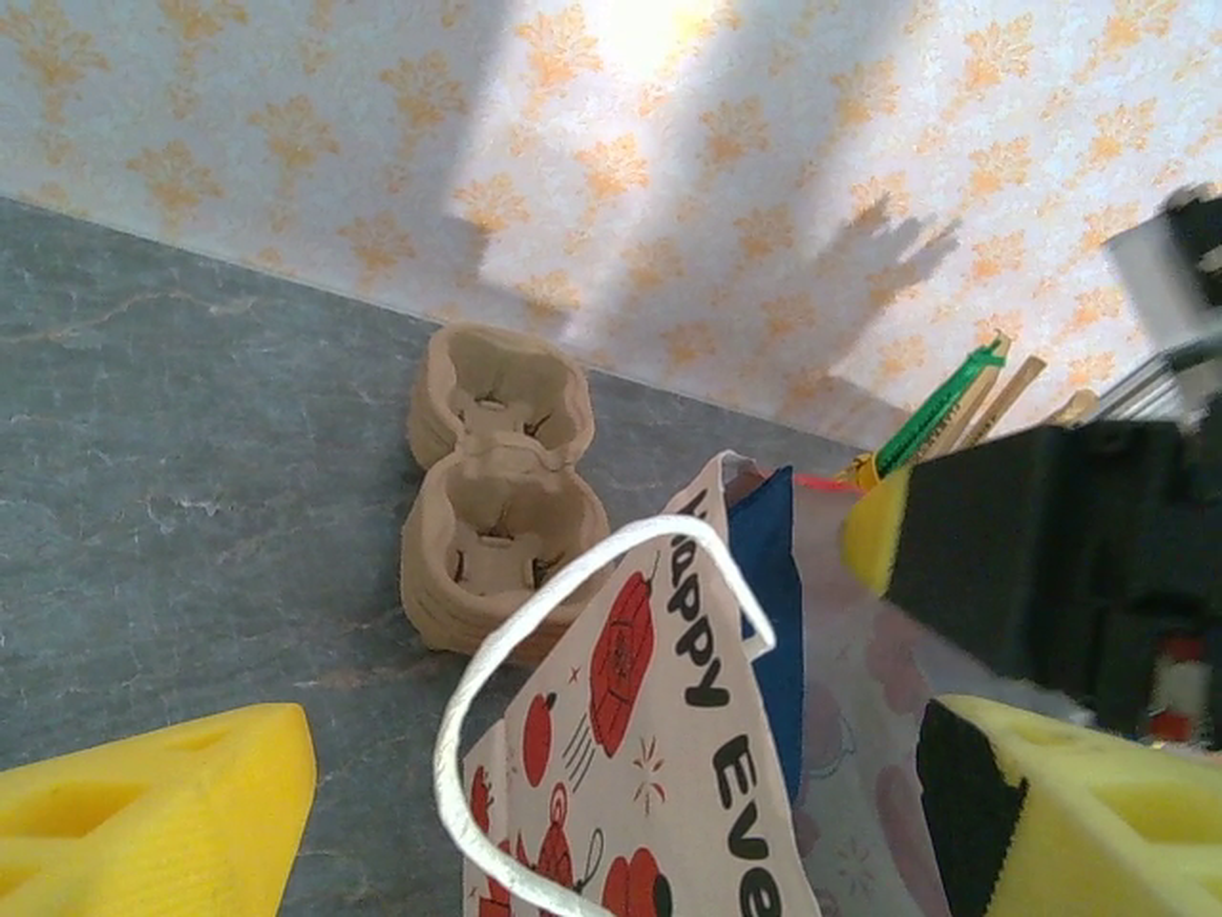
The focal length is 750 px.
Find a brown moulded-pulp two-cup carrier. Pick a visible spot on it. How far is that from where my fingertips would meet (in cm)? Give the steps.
Where the fingertips would meet: at (611, 738), depth ≈ 9.4 cm
Brown moulded-pulp two-cup carrier: at (503, 514), depth ≈ 43.6 cm
Forward = object depth − fingertip depth = 43.6 − 9.4 = 34.2 cm
Right of the fingertips ≈ -5.8 cm
Down from the fingertips ≈ -0.3 cm
Total distance = √(forward² + right² + down²) = √(34.2² + (-5.8)² + (-0.3)²) = 34.7 cm
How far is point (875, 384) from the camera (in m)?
0.77
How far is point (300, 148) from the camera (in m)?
0.52
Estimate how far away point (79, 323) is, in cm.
45.6
